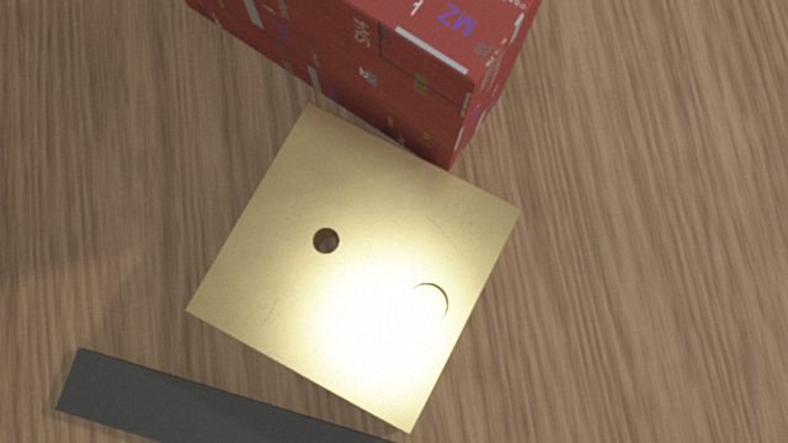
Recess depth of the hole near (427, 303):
1.3 centimetres
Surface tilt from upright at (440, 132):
0°
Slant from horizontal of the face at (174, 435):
0°
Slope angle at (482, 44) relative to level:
0°
